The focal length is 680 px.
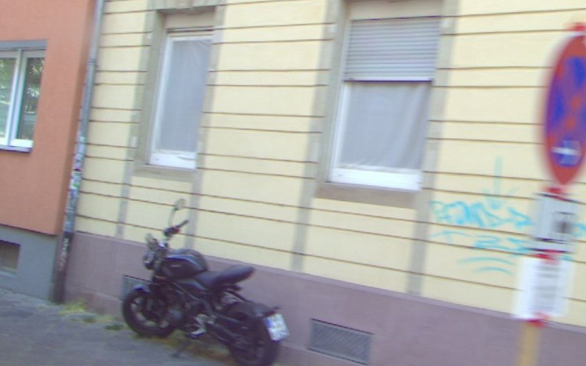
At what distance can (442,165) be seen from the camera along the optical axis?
5.73 metres

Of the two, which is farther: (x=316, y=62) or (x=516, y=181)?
(x=316, y=62)

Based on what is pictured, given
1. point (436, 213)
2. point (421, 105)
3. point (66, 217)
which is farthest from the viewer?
point (66, 217)

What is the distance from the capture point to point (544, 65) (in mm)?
2150

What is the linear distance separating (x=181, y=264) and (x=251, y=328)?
976mm

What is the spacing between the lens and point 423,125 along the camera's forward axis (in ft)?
20.2

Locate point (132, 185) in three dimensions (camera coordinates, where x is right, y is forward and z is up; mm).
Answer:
(-1800, 8188, -43)

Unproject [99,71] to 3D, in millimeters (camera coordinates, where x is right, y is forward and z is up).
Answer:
(-2299, 8807, 1275)

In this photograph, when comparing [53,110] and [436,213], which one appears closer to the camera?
[436,213]

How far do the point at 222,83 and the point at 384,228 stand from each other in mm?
2533

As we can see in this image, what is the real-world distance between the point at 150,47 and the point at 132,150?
117 centimetres

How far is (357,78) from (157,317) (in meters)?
2.99

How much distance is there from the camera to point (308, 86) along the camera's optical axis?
673cm

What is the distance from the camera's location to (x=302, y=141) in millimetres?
6722

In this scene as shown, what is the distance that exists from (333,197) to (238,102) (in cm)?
160

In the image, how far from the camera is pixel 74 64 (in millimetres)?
8940

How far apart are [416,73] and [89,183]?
174 inches

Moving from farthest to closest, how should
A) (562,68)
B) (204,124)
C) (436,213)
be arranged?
(204,124) → (436,213) → (562,68)

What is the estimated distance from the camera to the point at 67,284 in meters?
8.59

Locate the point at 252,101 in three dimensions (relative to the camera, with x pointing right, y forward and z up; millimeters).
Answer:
(-393, 7177, 792)

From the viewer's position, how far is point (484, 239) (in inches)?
214

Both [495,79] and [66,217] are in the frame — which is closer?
[495,79]

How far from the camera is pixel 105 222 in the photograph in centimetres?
843
